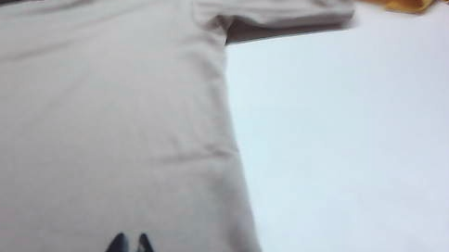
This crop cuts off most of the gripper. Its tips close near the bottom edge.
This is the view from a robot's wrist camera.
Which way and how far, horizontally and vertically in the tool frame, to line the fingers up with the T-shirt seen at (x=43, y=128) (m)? You'd move 0.118 metres left and 0.171 metres down.
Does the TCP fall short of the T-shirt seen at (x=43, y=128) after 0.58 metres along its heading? Nope.
